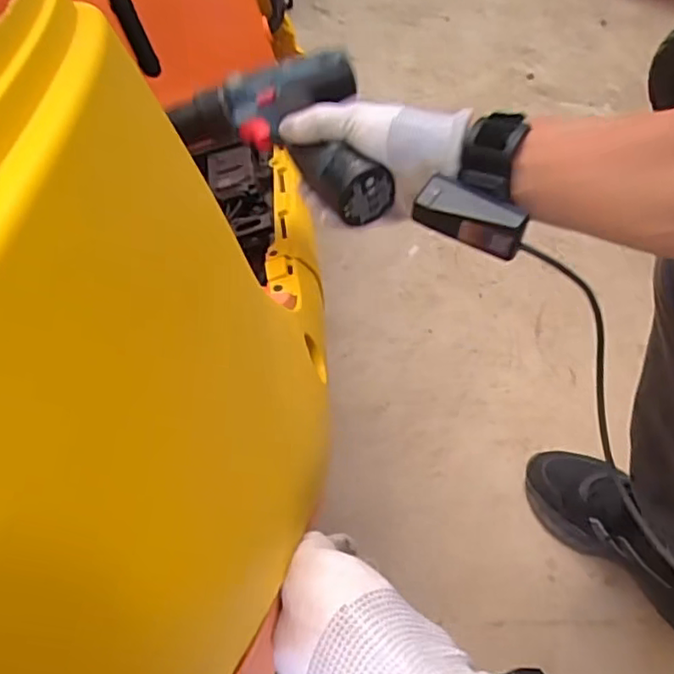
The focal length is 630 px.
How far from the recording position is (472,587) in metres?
0.722

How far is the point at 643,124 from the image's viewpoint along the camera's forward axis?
35.9 centimetres

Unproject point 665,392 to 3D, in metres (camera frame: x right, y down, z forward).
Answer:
(0.287, 0.049, 0.545)

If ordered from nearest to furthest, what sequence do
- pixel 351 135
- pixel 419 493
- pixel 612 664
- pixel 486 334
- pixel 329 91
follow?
pixel 351 135, pixel 329 91, pixel 612 664, pixel 419 493, pixel 486 334

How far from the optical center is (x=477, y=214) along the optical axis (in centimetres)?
38.9

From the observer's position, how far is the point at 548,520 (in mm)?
758

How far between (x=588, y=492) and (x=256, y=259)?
1.502 ft

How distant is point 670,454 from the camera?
0.561 meters

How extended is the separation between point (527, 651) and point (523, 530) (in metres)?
0.137

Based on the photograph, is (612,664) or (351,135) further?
(612,664)

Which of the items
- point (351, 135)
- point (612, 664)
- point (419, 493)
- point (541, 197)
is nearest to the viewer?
point (541, 197)

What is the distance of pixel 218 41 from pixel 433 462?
25.03 inches

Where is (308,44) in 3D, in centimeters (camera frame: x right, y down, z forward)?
(-7.5, -77.2, 163.8)

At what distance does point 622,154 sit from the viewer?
36.5 cm

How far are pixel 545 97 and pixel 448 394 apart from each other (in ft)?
2.713

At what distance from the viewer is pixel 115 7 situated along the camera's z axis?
74.1cm

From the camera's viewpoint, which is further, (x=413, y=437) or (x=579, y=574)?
(x=413, y=437)

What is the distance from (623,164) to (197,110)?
353mm

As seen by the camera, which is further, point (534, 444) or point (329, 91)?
point (534, 444)

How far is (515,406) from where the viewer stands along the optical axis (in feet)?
2.838

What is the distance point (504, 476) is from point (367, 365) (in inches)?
9.64

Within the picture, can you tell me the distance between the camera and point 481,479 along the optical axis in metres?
0.807

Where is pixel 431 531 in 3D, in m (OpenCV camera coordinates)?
(0.114, 0.231, 0.761)
